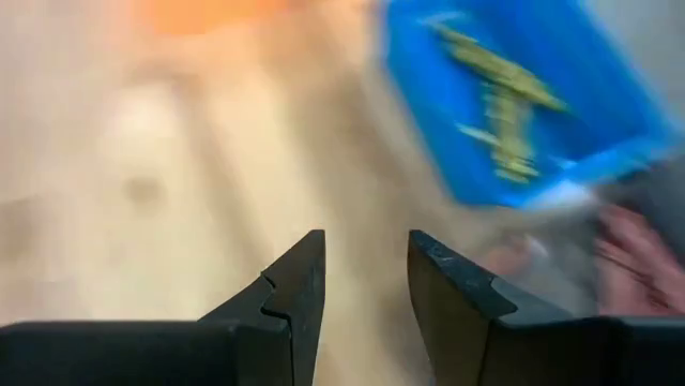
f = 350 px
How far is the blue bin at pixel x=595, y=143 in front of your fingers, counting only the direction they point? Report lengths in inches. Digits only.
4.5
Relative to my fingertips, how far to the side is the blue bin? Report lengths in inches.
5.8 right
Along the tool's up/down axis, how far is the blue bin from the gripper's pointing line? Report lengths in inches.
0.3 up
